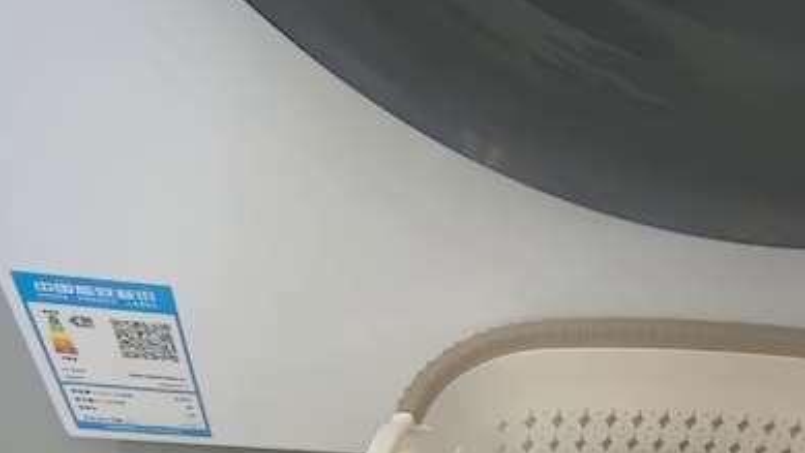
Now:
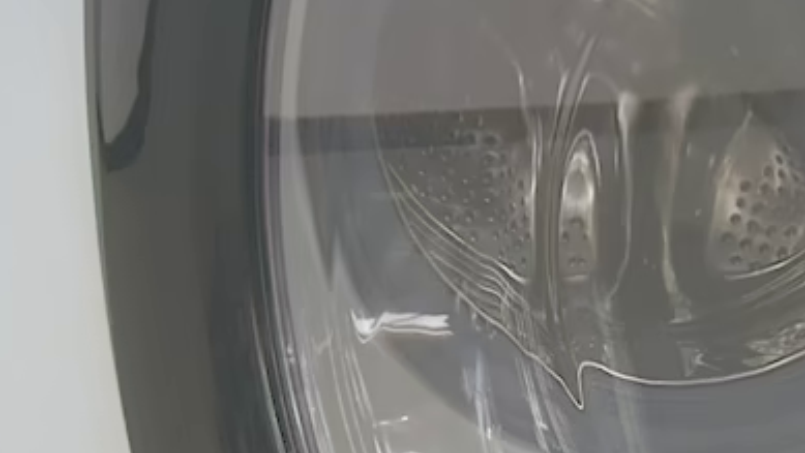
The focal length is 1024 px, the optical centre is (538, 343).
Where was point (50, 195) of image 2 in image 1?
out of view
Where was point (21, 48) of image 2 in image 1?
out of view
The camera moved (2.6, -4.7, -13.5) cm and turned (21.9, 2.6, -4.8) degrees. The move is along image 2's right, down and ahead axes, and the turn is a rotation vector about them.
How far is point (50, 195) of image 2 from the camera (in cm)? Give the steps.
Same point in image 1: out of view, so can't triangulate
Depth ≈ 40.5 cm
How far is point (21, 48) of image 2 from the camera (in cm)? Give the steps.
Same point in image 1: out of view, so can't triangulate
Depth ≈ 38.0 cm
